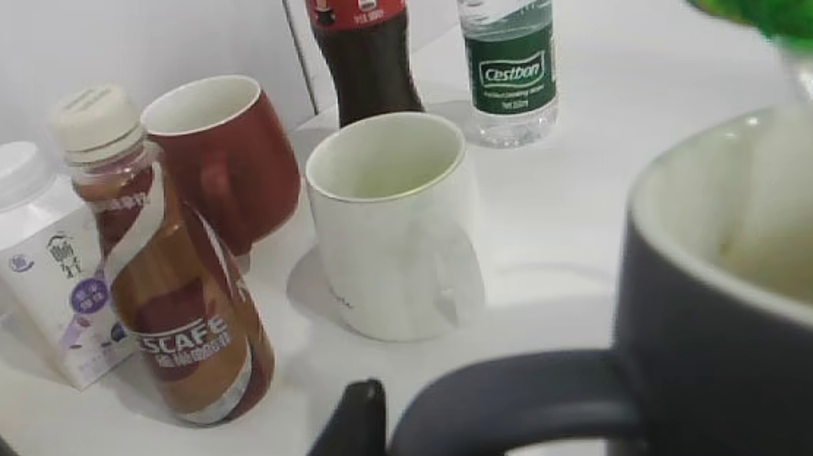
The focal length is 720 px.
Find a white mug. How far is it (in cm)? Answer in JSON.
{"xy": [394, 217], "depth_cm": 32.0}
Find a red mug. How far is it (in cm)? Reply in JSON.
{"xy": [224, 158], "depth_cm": 43.0}
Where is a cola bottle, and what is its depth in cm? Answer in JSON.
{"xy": [363, 18], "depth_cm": 42.6}
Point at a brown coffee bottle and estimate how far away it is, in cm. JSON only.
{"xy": [174, 276], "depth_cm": 29.9}
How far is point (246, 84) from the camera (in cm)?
46.5
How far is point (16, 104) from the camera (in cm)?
43.4
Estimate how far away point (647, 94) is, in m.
0.52
